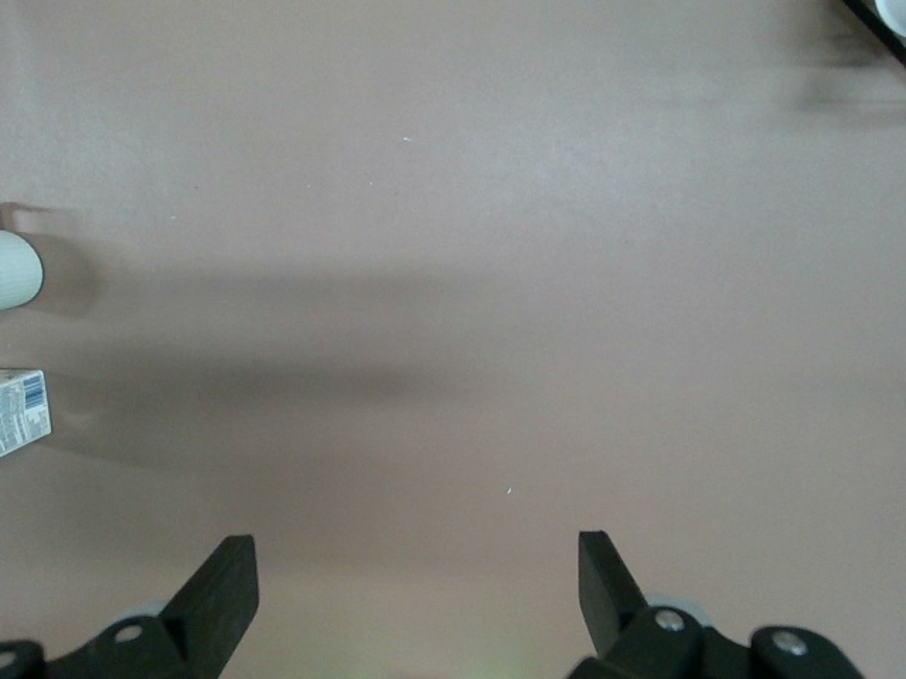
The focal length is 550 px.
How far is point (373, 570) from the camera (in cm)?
62.0
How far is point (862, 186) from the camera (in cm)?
50.4
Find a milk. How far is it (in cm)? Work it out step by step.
Position in the image: (21, 410)
Opposite edges: (26, 369), (26, 444)
Size in pixels = 444 - 369 = 75 px
True size ≈ 7.8 cm
Depth = focal length × true size / size in pixels = 550 × 7.8 / 75 = 57.2 cm
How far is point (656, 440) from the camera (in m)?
0.571
